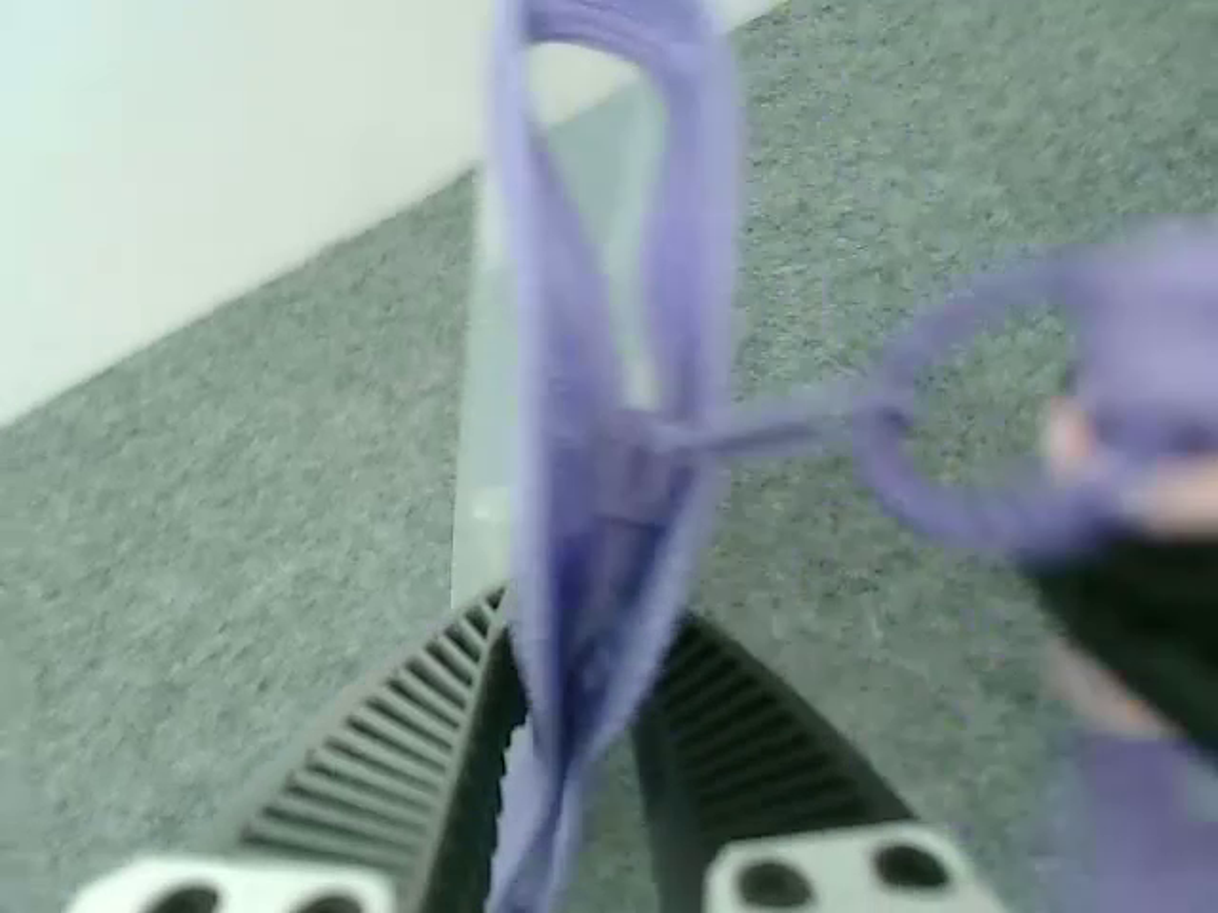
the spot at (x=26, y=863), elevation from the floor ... 0.0 cm
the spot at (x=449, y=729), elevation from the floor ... 18.1 cm
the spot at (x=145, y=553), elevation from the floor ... 0.0 cm
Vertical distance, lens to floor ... 27.1 cm
